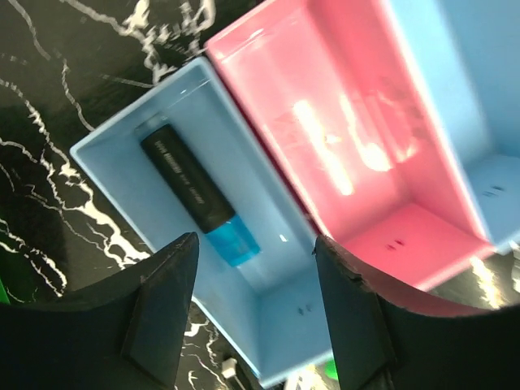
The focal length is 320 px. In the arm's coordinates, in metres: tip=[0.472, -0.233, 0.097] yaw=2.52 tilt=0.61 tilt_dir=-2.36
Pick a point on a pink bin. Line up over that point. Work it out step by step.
Pink bin: pixel (313, 69)
Where the gripper would land: (246, 196)
Gap right in the image ~ 0.043 m
Gap up in the image ~ 0.085 m
Image right, in the arm's axes = (cos(yaw), sin(yaw)) = (cos(2.52), sin(2.52)) = (-0.813, 0.582)
Image up, in the arm's axes = (-sin(yaw), cos(yaw)) = (-0.582, -0.813)
Move = gap right * image right + gap up * image up = 0.043 * (-0.813, 0.582) + 0.085 * (-0.582, -0.813) = (-0.084, -0.044) m
Target = tip + move = (0.472, -0.233) + (-0.084, -0.044) = (0.388, -0.277) m
Length of the move = sqrt((-0.084)**2 + (-0.044)**2) = 0.095 m
Already lined up (within 0.02 m)? 0.095 >= 0.02, so no
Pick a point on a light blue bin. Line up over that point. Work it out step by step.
Light blue bin: pixel (264, 304)
Where the gripper would land: (246, 196)
Gap right in the image ~ 0.014 m
Gap up in the image ~ -0.083 m
Image right, in the arm's axes = (cos(yaw), sin(yaw)) = (cos(2.52), sin(2.52)) = (-0.813, 0.582)
Image up, in the arm's axes = (-sin(yaw), cos(yaw)) = (-0.582, -0.813)
Move = gap right * image right + gap up * image up = 0.014 * (-0.813, 0.582) + (-0.083) * (-0.582, -0.813) = (0.037, 0.076) m
Target = tip + move = (0.472, -0.233) + (0.037, 0.076) = (0.509, -0.157) m
Length of the move = sqrt(0.037**2 + 0.076**2) = 0.085 m
Already lined up (within 0.02 m)? 0.085 >= 0.02, so no
